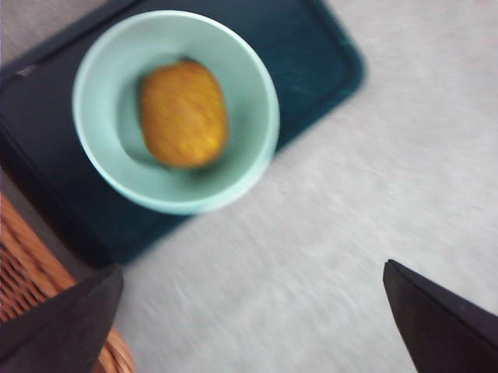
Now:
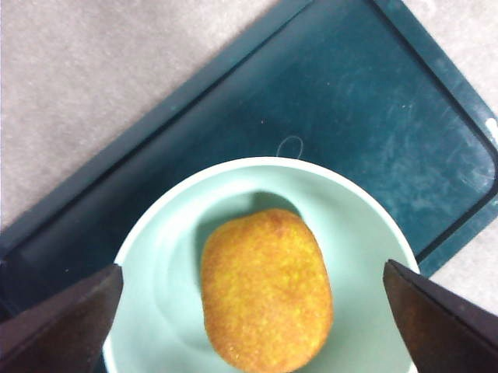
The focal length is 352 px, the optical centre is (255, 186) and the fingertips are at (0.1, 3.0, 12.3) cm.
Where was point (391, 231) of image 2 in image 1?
[259, 69]
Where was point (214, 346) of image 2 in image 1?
[148, 146]
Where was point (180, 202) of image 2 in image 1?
[129, 49]
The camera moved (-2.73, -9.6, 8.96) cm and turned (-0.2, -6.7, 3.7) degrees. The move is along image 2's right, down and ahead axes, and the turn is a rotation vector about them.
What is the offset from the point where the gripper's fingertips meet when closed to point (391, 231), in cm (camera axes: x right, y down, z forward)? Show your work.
Match in image 1: (259, 69)
Lens distortion: small
With the camera's turn undone = (259, 69) rotated by (0.2, 6.7, -3.7) degrees = (293, 65)
Parallax in y = 65 − 231 = -166 px
Pixels from centre = 65 − 186 = -121 px
Depth = (focal length × move down − pixels from centre × move ahead) / parallax = (352 × (-9.6) − (-121) × 8.96) / (-166) = (-3379.2 − (-1084.16)) / (-166) = -2295.04 / (-166) = 13.8 cm
Right of the camera = (x − centre x) × depth / focal length = (391 − 255) × 13.8 / 352 = 5.3 cm
Down from the camera = (y − centre y) × depth / focal length = (231 − 186) × 13.8 / 352 = 1.8 cm
From the fingertips = (right, down, depth) − fingertips = (5.3, 1.8, 13.8) − (0.1, 3.0, 12.3) = (5.2, -1.2, 1.5) cm
If I closed now, would that point be between the fingertips? no
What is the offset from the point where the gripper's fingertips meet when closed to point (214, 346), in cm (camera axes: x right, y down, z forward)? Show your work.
Match in image 1: (148, 146)
Lens distortion: small
With the camera's turn undone = (148, 146) rotated by (0.2, 6.7, -3.7) degrees = (189, 151)
Parallax in y = 151 − 346 = -195 px
Pixels from centre = 151 − 186 = -35 px
Depth = (focal length × move down − pixels from centre × move ahead) / parallax = (352 × (-9.6) − (-35) × 8.96) / (-195) = (-3379.2 − (-313.6)) / (-195) = -3065.6 / (-195) = 15.7 cm
Right of the camera = (x − centre x) × depth / focal length = (214 − 255) × 15.7 / 352 = -1.8 cm
Down from the camera = (y − centre y) × depth / focal length = (346 − 186) × 15.7 / 352 = 7.1 cm
From the fingertips = (right, down, depth) − fingertips = (-1.8, 7.1, 15.7) − (0.1, 3.0, 12.3) = (-1.9, 4.1, 3.4) cm
If I closed now, would that point be between the fingertips? no
